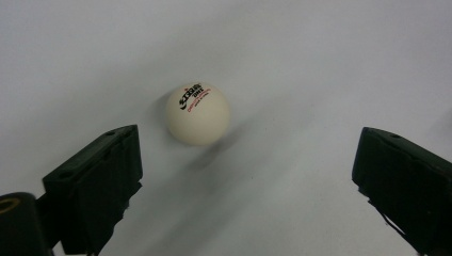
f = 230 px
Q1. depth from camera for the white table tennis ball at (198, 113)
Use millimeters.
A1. 127 mm.

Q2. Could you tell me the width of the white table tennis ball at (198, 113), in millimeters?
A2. 36 mm.

